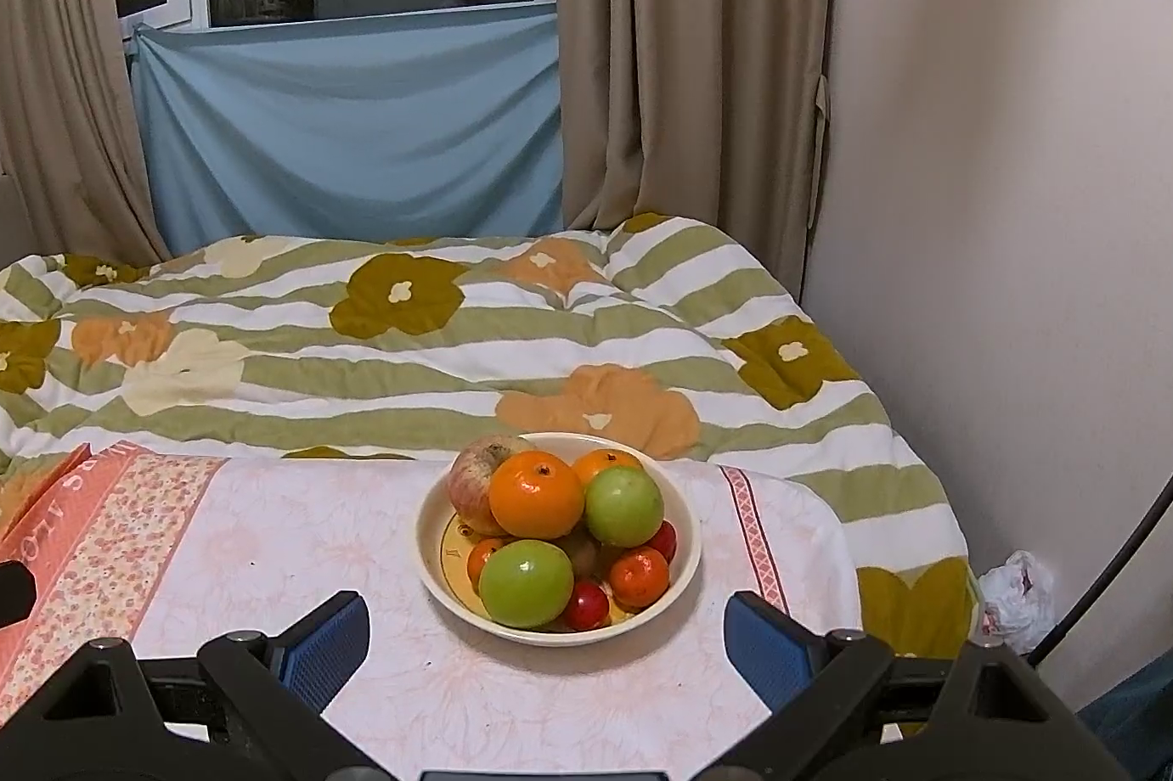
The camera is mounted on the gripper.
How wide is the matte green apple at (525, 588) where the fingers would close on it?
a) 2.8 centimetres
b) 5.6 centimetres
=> b) 5.6 centimetres
